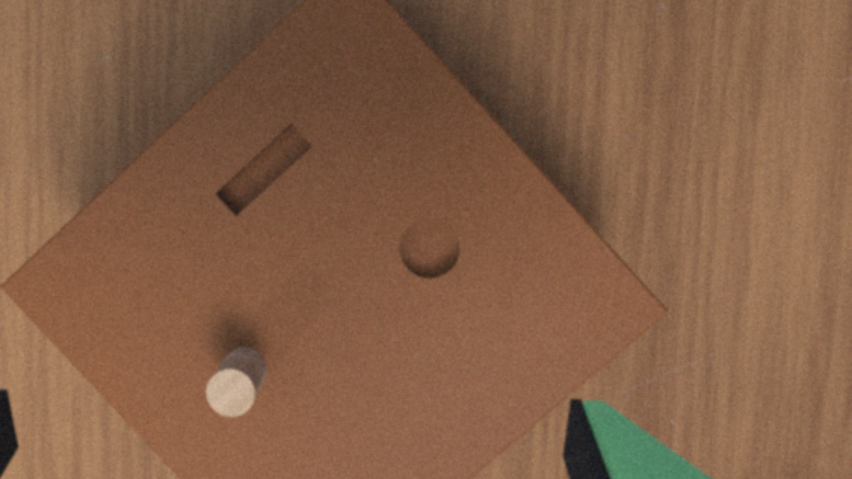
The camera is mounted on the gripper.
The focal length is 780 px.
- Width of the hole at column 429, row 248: 1.3 centimetres
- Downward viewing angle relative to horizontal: 80°
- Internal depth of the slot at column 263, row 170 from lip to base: 0.5 centimetres
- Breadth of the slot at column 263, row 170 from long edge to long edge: 0.7 centimetres
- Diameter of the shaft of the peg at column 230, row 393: 1.0 centimetres
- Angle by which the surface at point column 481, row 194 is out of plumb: 90°
